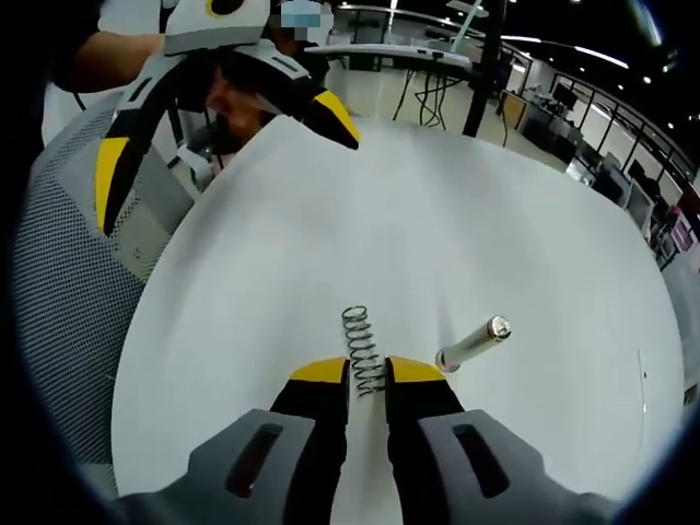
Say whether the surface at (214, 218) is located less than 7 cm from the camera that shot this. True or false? false
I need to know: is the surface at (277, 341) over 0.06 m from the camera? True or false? true
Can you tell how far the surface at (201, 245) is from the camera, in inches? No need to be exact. approx. 6 in
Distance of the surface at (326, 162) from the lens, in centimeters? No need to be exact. approx. 25 cm
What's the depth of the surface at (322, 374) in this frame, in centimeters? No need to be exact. approx. 9 cm
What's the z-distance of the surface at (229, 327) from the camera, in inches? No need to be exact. approx. 5 in
